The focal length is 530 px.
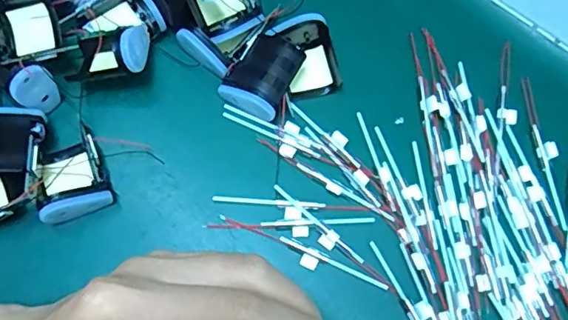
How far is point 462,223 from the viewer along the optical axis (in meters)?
0.282

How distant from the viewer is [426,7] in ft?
1.079

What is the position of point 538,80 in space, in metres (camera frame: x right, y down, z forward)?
(0.149, -0.047, 0.313)

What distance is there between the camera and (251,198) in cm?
28.8

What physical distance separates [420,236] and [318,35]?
0.422ft

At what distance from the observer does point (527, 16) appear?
326mm

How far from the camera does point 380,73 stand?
314 mm

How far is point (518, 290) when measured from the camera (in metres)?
0.269

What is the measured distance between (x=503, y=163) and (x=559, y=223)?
42mm

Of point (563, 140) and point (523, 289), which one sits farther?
point (563, 140)

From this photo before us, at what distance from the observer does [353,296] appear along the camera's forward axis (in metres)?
0.273

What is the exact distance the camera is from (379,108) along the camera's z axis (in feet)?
1.008

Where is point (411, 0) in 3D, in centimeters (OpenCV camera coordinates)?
(7.9, -9.9, 33.0)

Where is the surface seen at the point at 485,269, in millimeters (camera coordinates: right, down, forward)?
(104, 56, 274)

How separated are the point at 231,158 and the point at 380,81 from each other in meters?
0.098

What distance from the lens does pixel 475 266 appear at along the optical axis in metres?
0.275

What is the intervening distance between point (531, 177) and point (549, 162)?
0.016 meters

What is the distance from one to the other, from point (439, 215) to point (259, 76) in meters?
0.124

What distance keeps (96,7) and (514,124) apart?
0.249m

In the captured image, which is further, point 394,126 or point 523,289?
point 394,126
